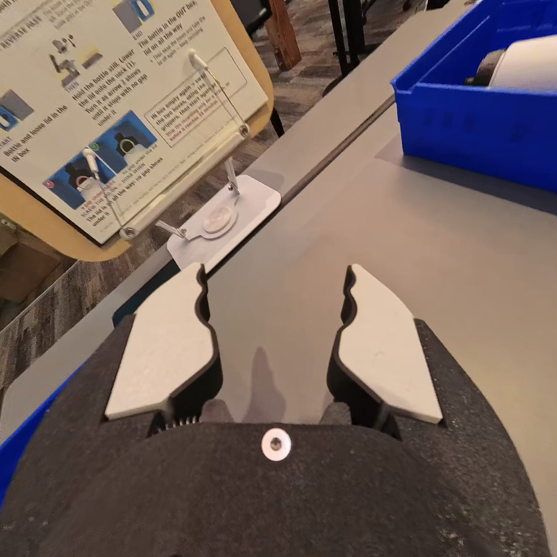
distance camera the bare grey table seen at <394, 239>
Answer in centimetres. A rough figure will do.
30 centimetres
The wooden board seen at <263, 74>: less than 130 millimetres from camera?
no
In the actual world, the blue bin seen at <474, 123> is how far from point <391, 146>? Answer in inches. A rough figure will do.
5 inches
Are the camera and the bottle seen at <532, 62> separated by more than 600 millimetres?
no
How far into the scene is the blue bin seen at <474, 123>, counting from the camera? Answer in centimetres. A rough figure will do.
25 centimetres
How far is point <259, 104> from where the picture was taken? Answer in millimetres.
307 millimetres
